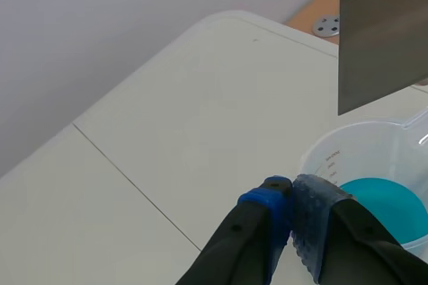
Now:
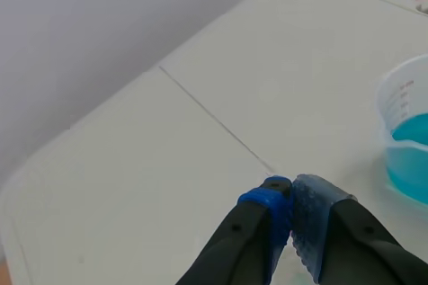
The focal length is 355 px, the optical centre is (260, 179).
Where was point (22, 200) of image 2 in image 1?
out of view
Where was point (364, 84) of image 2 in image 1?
[294, 140]
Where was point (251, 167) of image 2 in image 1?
[175, 246]
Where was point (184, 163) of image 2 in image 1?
[100, 243]
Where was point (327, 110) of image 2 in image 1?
[256, 172]
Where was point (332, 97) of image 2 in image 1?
[261, 157]
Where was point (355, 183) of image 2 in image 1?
[289, 261]
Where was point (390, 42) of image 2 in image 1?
[318, 92]
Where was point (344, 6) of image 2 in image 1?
[270, 53]
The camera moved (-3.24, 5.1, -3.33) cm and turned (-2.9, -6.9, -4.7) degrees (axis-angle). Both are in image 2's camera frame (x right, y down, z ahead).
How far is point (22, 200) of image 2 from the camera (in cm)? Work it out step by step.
In image 1: out of view, so can't triangulate
Depth by eye ~ 42.6 cm
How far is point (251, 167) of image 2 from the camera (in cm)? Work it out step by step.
In image 1: (175, 246)
Lens distortion: small
Corrected for the turn = (175, 246) rotated by (2.9, 6.9, 4.7) degrees = (215, 221)
Disparity in y = 221 - 167 = 54 px
Pixels from centre = 221 - 179 = 42 px
Depth = (focal length * move down - pixels from centre * move ahead) / disparity = (355 * 5.1 - 42 * (-3.33)) / 54 = (1810.5 - (-139.86)) / 54 = 1950.36 / 54 = 36.1 cm
